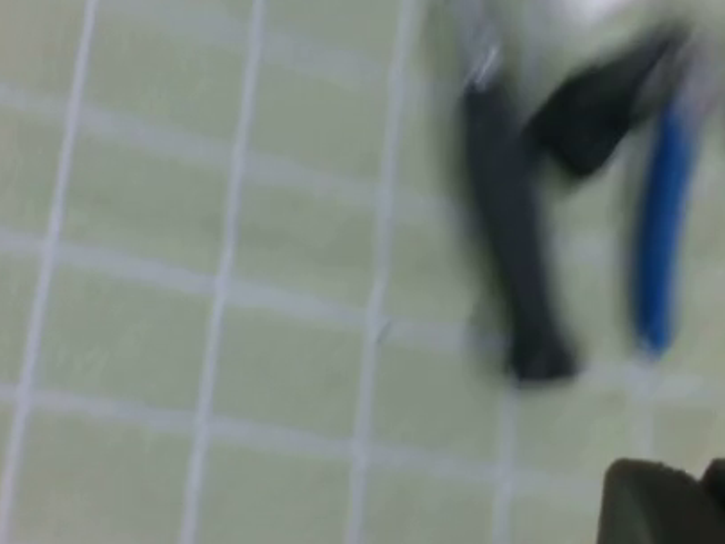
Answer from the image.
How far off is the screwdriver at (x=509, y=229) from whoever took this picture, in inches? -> It's about 13.6 in away.
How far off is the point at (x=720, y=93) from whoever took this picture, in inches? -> It's about 16.4 in away.
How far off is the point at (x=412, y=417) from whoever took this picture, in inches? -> It's about 13.0 in away.
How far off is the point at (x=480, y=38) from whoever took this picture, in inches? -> It's about 14.8 in away.
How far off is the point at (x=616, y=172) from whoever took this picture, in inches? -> It's about 15.2 in away.
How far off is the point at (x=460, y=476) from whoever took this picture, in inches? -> It's about 13.1 in away.
